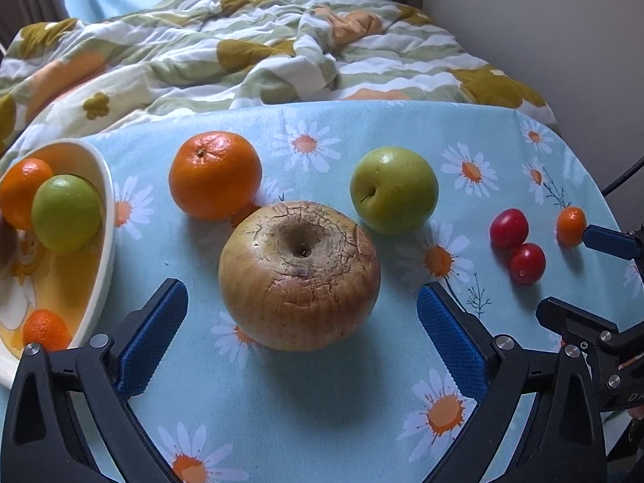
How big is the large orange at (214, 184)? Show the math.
Real span ≈ 5.4 cm
Edge pixels: (214, 221), (216, 131)
Apparent span = √((216 - 214)² + (221 - 131)²) = 90 px
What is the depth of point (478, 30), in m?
0.759
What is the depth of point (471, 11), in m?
0.748
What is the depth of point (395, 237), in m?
0.179
